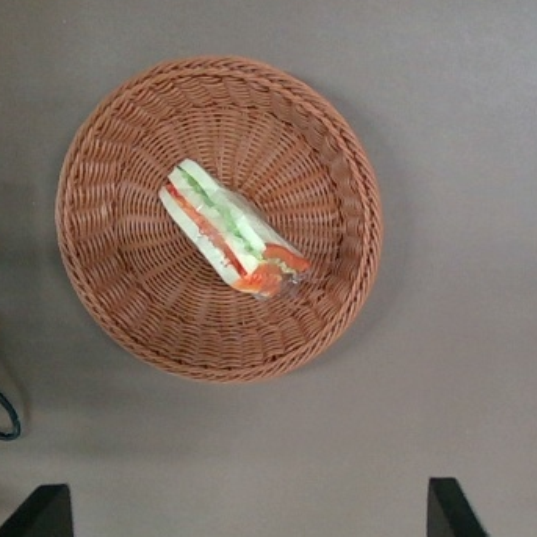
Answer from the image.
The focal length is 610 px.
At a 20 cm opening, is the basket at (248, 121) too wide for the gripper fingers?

yes

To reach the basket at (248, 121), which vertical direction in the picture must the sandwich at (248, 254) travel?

up

